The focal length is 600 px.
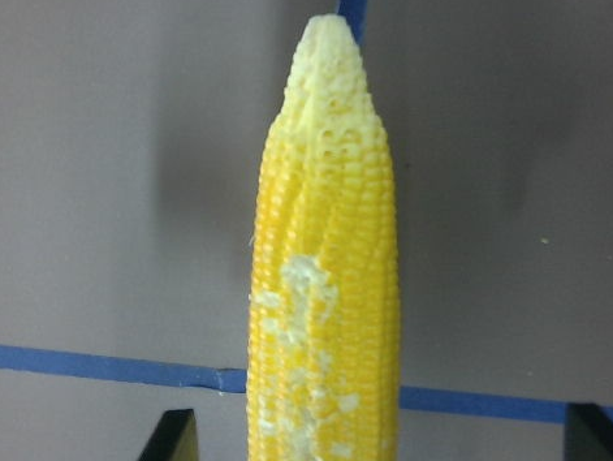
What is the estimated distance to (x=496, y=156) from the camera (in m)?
0.21

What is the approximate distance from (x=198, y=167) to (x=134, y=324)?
6.7cm

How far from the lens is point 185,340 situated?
23.7cm

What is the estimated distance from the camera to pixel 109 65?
206 millimetres

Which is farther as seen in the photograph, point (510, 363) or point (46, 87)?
point (510, 363)

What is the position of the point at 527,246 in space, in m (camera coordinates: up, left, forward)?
(-0.006, -0.083, 0.223)

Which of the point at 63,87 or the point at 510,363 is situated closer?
the point at 63,87

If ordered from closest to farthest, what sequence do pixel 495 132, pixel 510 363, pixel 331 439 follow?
pixel 331 439
pixel 495 132
pixel 510 363

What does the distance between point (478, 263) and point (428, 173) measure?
1.58 inches

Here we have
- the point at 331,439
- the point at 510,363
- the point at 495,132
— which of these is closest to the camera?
the point at 331,439

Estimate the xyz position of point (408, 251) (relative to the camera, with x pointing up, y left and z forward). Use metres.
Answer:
(-0.008, -0.038, 0.224)

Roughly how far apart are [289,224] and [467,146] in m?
0.08

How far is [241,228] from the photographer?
0.22 metres

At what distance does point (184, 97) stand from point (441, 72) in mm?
90

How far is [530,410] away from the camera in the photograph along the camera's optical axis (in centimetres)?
24.4

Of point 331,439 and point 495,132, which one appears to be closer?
point 331,439

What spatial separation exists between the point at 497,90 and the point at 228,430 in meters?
0.17

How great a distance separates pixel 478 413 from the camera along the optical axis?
244mm

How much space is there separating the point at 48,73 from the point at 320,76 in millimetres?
100

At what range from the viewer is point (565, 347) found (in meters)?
0.23

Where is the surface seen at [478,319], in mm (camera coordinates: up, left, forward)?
(-34, -66, 232)

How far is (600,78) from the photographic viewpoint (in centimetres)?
20.5

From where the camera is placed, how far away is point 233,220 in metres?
0.22
